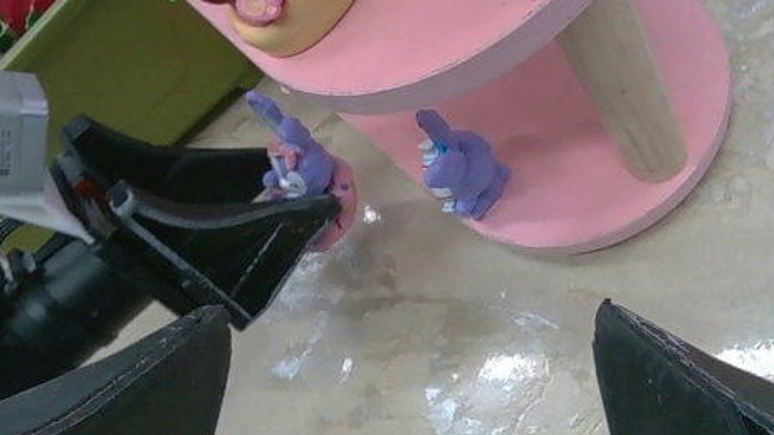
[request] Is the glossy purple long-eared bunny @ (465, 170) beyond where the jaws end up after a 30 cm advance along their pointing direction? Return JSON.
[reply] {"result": false}
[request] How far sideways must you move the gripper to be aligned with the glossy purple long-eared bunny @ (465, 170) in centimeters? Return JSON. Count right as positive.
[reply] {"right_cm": 2.6}
